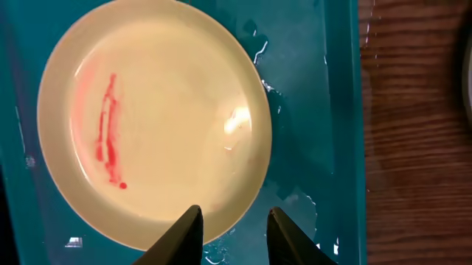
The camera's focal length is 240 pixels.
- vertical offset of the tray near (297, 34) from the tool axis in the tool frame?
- up: 0.064 m
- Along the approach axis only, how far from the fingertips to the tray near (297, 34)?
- 0.103 m
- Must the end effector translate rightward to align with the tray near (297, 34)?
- yep
